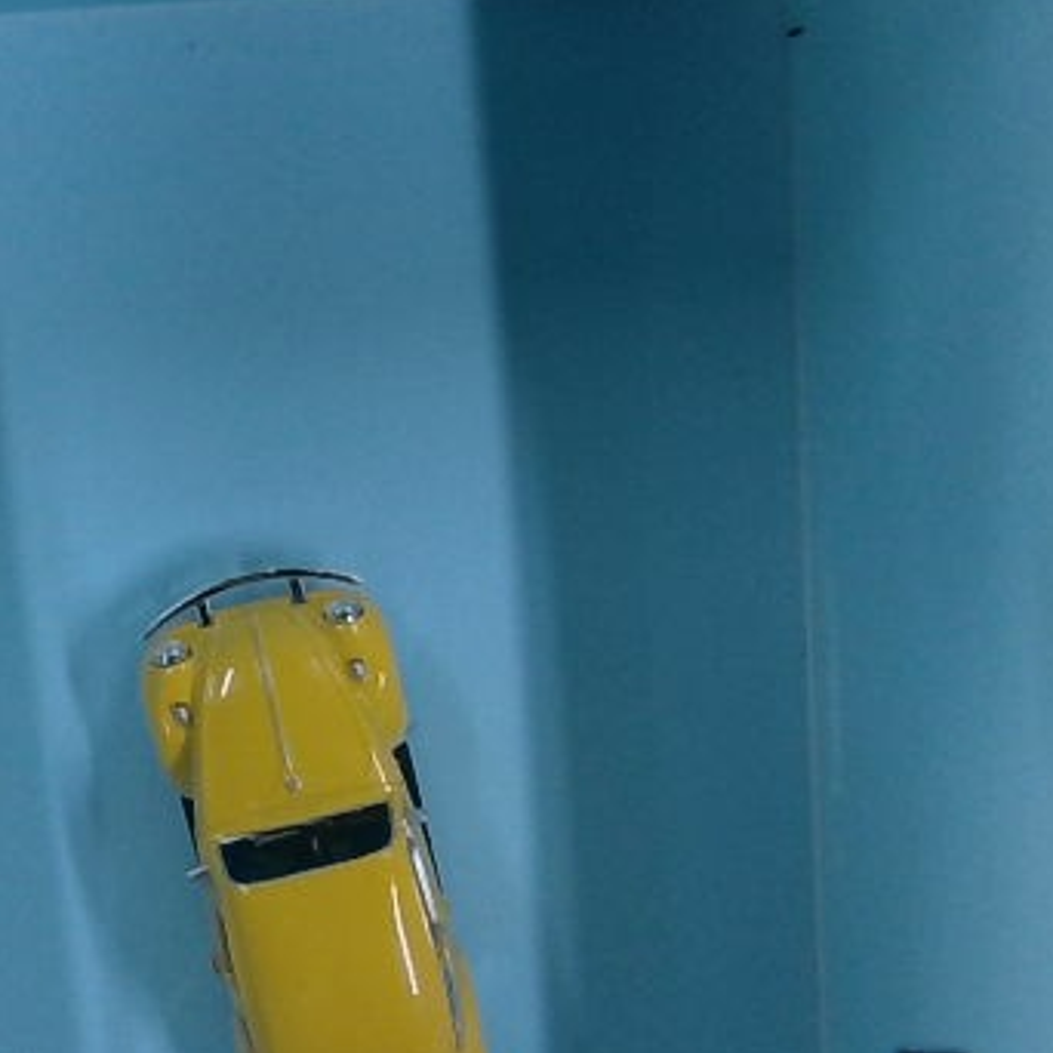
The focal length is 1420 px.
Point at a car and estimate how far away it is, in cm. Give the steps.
Pixel: (275, 703)
Opposite edges: (212, 902), (433, 847)
Apparent size = sqrt((433 - 212)^2 + (902 - 847)^2) = 228 px
Real size: about 4.0 cm
Depth = focal length * real size / apparent size = 1420 * 4.0 / 228 = 24.9 cm
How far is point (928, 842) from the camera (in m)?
0.255
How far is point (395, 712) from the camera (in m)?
0.262
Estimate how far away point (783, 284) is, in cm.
27.7
